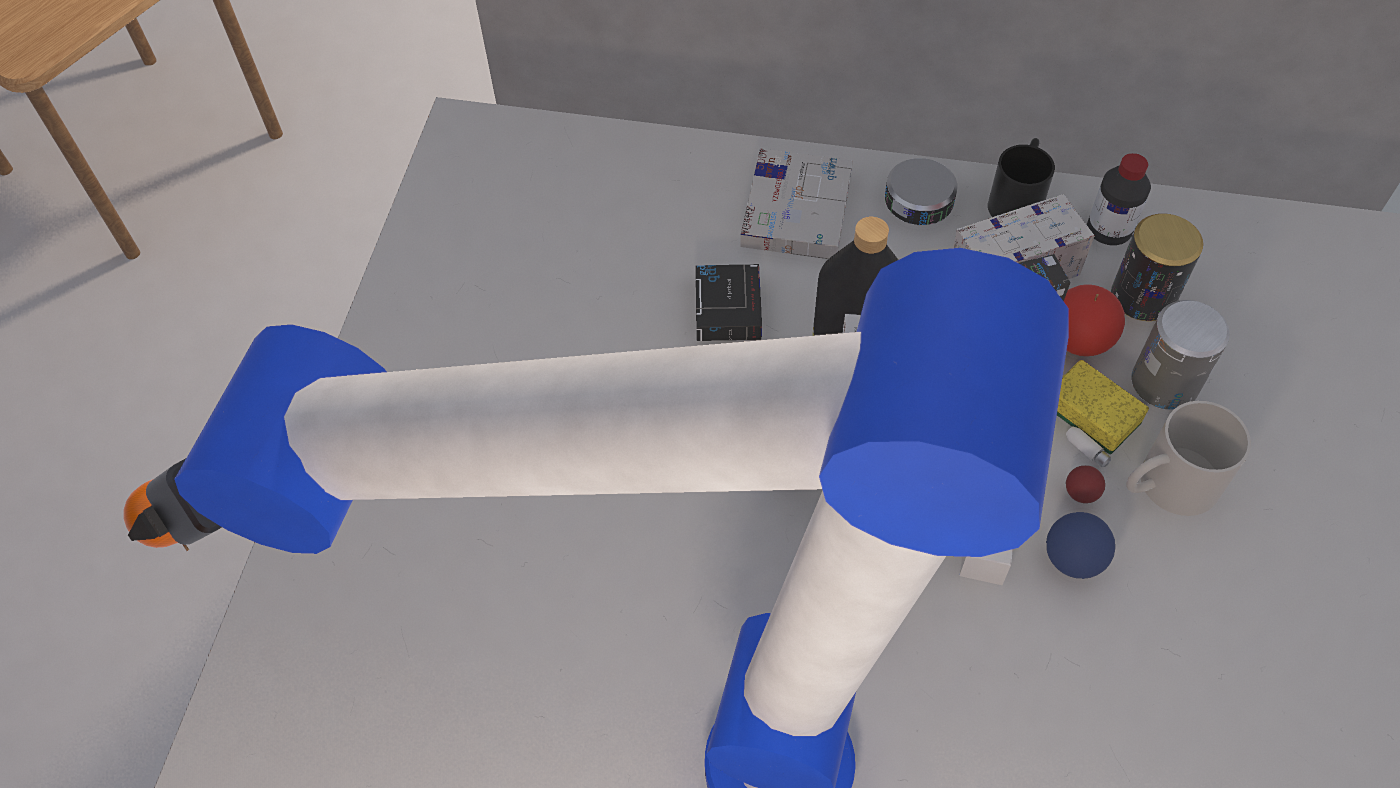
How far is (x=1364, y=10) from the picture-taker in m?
1.588

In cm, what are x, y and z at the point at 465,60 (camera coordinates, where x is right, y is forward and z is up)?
(-49.9, 274.4, 71.0)

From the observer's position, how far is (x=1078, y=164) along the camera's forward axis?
188.8 cm

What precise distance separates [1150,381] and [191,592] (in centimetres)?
151.6

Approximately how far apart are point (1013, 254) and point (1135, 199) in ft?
0.543

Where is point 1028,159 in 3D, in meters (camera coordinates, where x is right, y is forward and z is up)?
(0.395, 1.549, 0.282)

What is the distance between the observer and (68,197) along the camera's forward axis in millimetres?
2550

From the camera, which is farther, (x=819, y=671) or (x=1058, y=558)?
(x=1058, y=558)

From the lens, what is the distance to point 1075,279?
1518 mm

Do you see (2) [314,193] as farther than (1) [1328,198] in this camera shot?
Yes

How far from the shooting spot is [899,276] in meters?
0.640

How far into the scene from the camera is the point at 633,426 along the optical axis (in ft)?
2.243

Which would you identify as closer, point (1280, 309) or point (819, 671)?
point (819, 671)

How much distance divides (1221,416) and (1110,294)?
186 mm

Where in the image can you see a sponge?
(1099, 406)

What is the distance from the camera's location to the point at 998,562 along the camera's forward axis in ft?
4.163

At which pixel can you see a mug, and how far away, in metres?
(1021, 170), 1.566 metres

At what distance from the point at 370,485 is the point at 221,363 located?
1.673 metres

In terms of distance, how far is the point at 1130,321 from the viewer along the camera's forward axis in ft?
4.868
